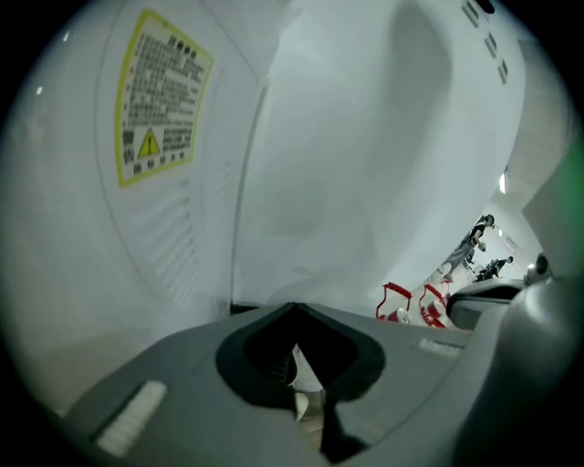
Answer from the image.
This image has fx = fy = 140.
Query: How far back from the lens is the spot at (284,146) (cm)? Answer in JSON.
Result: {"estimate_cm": 20.1}
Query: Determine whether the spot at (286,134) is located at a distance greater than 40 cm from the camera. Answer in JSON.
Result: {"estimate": false}
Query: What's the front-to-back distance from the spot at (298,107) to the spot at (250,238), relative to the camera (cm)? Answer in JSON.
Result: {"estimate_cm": 14.8}
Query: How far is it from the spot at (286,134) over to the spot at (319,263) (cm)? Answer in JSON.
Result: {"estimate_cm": 32.2}
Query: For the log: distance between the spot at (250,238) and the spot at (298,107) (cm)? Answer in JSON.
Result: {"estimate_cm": 27.3}
